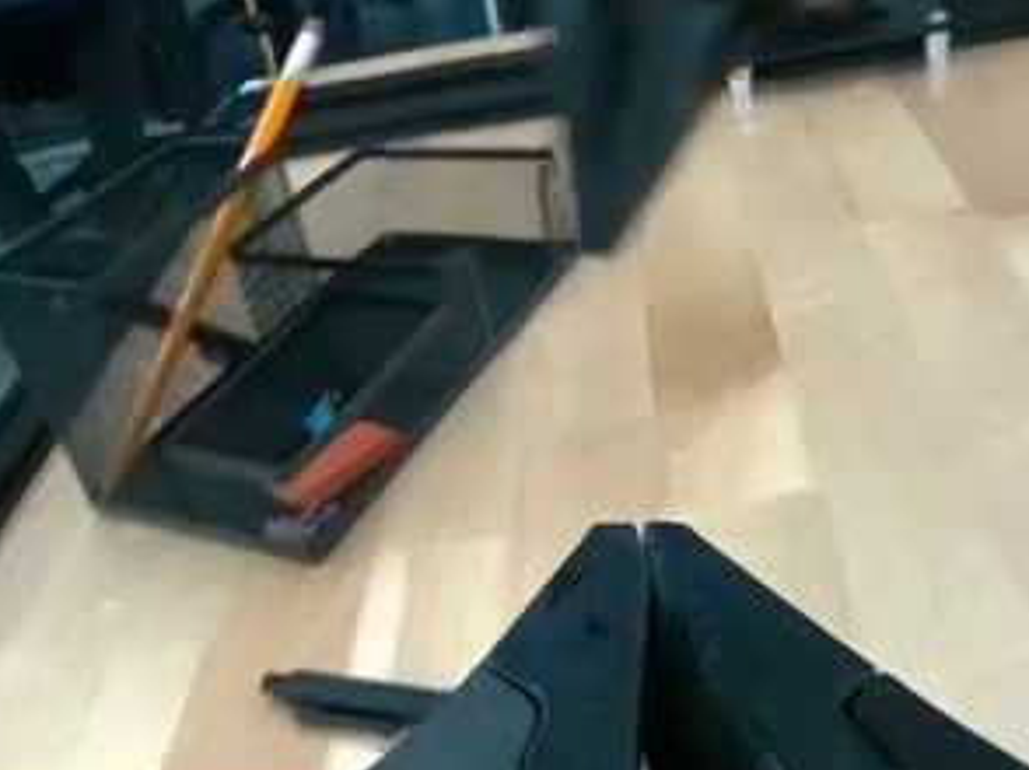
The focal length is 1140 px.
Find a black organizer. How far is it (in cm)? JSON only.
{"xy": [344, 320], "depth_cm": 42.9}
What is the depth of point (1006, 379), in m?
0.38
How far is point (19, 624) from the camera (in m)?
0.37
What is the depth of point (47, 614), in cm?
36.9
